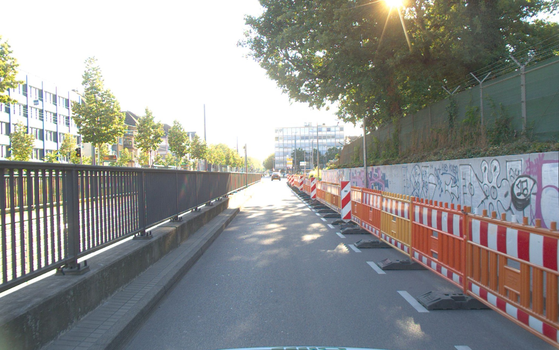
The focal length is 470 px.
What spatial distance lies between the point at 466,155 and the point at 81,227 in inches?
408

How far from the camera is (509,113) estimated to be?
1310cm

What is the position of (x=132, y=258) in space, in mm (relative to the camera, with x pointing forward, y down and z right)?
(5839, 1026, -1881)

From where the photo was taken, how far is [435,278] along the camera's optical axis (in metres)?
6.92

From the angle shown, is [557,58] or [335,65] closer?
[557,58]

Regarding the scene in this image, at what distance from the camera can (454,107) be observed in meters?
16.9

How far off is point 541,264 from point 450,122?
13.9 m

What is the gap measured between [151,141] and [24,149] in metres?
16.7

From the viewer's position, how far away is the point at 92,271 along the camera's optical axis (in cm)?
469

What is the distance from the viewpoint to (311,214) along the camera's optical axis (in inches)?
686

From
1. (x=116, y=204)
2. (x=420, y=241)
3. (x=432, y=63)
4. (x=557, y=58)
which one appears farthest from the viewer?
(x=432, y=63)

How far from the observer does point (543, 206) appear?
863 cm

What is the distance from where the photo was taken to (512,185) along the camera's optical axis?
9830mm

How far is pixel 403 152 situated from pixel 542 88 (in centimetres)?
1215

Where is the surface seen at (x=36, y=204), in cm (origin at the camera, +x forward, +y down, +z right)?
(389, 26, -205)

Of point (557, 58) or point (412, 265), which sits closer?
point (412, 265)

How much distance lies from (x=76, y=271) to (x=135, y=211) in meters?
2.18

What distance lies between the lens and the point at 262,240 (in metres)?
10.6

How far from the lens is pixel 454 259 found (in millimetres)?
6032

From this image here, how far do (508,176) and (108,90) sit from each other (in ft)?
64.7

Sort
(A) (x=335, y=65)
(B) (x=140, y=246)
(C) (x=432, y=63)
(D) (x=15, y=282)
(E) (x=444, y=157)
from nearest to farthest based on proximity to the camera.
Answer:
(D) (x=15, y=282), (B) (x=140, y=246), (E) (x=444, y=157), (A) (x=335, y=65), (C) (x=432, y=63)

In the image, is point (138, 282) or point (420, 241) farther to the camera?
point (420, 241)

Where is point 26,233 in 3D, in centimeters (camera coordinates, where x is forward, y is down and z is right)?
(372, 46, -204)
